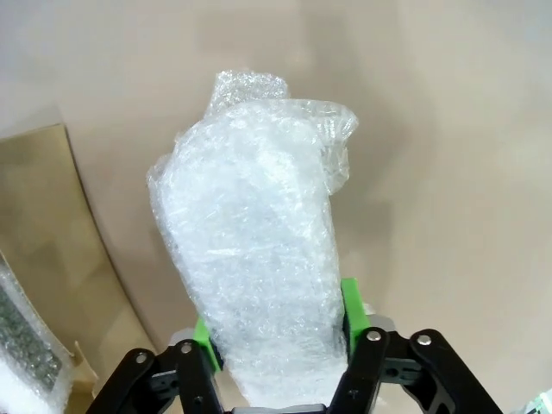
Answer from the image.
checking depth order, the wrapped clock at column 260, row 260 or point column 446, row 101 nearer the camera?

The wrapped clock at column 260, row 260.

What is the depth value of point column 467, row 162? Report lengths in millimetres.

170 millimetres.

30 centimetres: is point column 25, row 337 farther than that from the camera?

No.

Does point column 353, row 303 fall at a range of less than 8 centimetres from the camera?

No.

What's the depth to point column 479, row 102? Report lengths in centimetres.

15.6 centimetres.

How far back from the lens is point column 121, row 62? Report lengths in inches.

5.7 inches.

